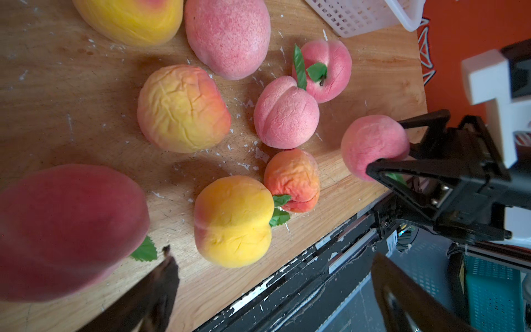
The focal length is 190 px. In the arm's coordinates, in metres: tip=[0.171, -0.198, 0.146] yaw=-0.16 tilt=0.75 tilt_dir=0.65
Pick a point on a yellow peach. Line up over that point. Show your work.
Yellow peach: pixel (235, 204)
Where the gripper would land: (227, 232)
Error right in the picture ~ 0.006 m
Error up in the picture ~ 0.019 m
Picture right, in the arm's axes = (cos(yaw), sin(yaw)) = (cos(-0.16), sin(-0.16)) = (0.987, -0.159)
Picture up, in the arm's axes = (-sin(yaw), cos(yaw)) = (0.159, 0.987)
Move = error right * picture right + error up * picture up = 0.006 * (0.987, -0.159) + 0.019 * (0.159, 0.987) = (0.009, 0.018) m
Goal = tip + move = (0.171, -0.198) + (0.009, 0.018) = (0.180, -0.180) m
Distance to move = sqrt(0.009**2 + 0.018**2) = 0.02012 m
Lined up before the move (within 0.02 m)? 0.02012 >= 0.02, so no
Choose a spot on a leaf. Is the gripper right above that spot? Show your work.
Leaf: pixel (144, 254)
Where the gripper would land: (227, 232)
Error right in the picture ~ -0.055 m
Error up in the picture ~ -0.018 m
Picture right, in the arm's axes = (cos(yaw), sin(yaw)) = (cos(-0.16), sin(-0.16)) = (0.987, -0.159)
Picture up, in the arm's axes = (-sin(yaw), cos(yaw)) = (0.159, 0.987)
Move = error right * picture right + error up * picture up = -0.055 * (0.987, -0.159) + (-0.018) * (0.159, 0.987) = (-0.057, -0.009) m
Goal = tip + move = (0.171, -0.198) + (-0.057, -0.009) = (0.114, -0.207) m
Distance to move = sqrt((-0.057)**2 + (-0.009)**2) = 0.058 m
Lined up (within 0.02 m)? 0.058 >= 0.02, so no
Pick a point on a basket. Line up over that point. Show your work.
Basket: pixel (354, 17)
Where the gripper would land: (227, 232)
Error right in the picture ~ 0.192 m
Error up in the picture ~ 0.252 m
Picture right, in the arm's axes = (cos(yaw), sin(yaw)) = (cos(-0.16), sin(-0.16)) = (0.987, -0.159)
Picture up, in the arm's axes = (-sin(yaw), cos(yaw)) = (0.159, 0.987)
Move = error right * picture right + error up * picture up = 0.192 * (0.987, -0.159) + 0.252 * (0.159, 0.987) = (0.230, 0.218) m
Goal = tip + move = (0.171, -0.198) + (0.230, 0.218) = (0.401, 0.020) m
Distance to move = sqrt(0.230**2 + 0.218**2) = 0.317 m
Lined up before the move (within 0.02 m)? 0.317 >= 0.02, so no
